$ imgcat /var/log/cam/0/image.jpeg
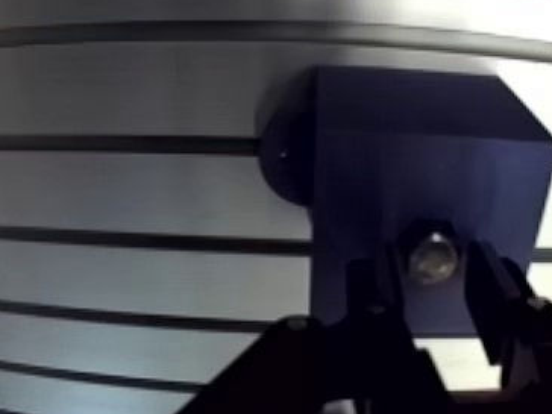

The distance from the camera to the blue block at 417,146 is 0.16 m.
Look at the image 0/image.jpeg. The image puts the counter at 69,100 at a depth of 0.24 m.
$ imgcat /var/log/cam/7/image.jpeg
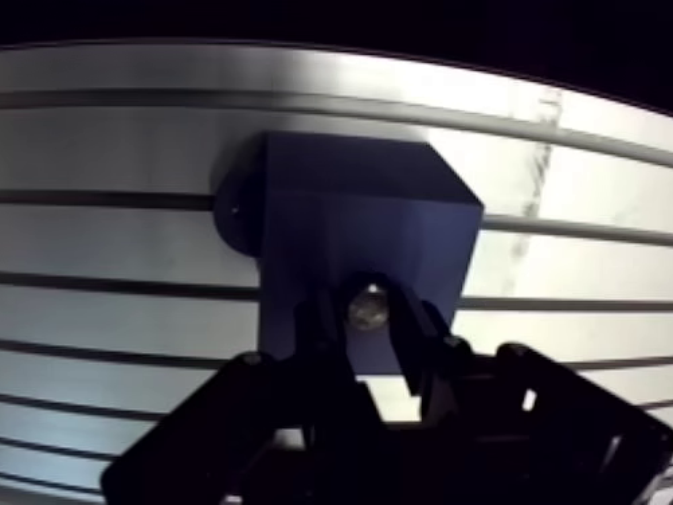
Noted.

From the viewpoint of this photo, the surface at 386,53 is 0.22 m away.
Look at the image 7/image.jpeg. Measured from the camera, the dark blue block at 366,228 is 0.17 m away.
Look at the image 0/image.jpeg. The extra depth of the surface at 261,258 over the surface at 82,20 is 0.05 m.
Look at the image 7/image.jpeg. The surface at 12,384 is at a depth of 0.28 m.
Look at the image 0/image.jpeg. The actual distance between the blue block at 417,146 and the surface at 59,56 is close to 0.16 m.
